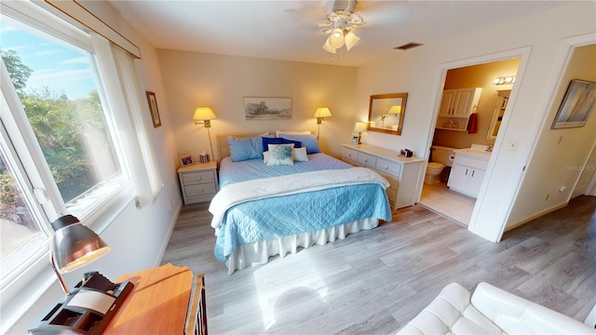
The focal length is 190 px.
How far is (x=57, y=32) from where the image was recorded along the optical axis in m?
1.08

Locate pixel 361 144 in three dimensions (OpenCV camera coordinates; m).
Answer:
(1.29, -0.46, 3.85)

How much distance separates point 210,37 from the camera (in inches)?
89.7

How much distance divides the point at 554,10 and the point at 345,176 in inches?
86.7

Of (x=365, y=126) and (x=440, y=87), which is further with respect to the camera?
(x=365, y=126)

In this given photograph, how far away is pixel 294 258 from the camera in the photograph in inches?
76.7

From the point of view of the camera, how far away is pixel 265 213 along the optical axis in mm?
1752

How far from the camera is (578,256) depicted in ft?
6.34

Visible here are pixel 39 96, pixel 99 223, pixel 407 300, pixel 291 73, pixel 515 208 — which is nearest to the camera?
pixel 39 96

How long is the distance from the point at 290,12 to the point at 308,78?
6.25 feet

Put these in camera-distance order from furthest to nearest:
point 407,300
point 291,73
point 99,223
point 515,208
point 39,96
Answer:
point 291,73
point 515,208
point 407,300
point 99,223
point 39,96

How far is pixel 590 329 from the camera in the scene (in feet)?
2.59

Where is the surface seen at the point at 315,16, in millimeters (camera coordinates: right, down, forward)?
(158, -1391, 1750)

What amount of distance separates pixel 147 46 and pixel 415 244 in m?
3.93

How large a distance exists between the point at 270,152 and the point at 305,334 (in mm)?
2113

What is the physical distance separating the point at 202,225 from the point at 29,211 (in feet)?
5.51

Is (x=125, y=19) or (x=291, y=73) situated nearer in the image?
(x=125, y=19)

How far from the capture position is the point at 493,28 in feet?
6.40

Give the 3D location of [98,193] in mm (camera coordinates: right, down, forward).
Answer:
(-1440, 185, 1372)

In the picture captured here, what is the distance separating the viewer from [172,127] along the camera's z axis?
2992 mm

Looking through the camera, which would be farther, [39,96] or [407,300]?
[407,300]

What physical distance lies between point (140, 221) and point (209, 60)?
2469mm

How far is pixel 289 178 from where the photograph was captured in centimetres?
209
